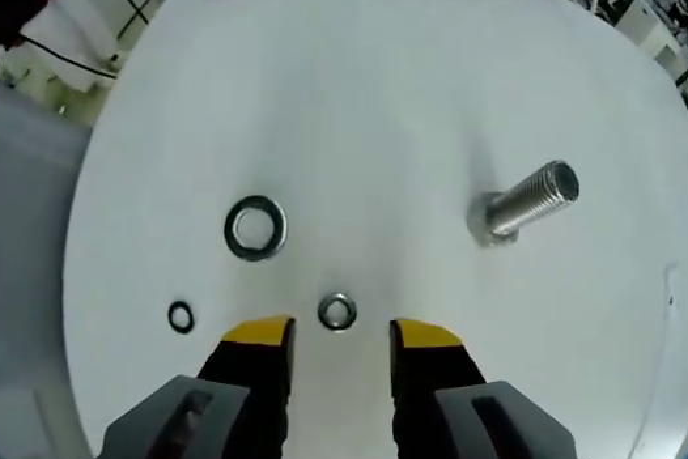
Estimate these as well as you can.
The small washer at (336, 310): how wide?
roughly 0.019 m
Let me know the depth of the large washer at (255, 226).
roughly 0.143 m
In this image, which is closer: the small washer at (336, 310) or the bolt?
the bolt
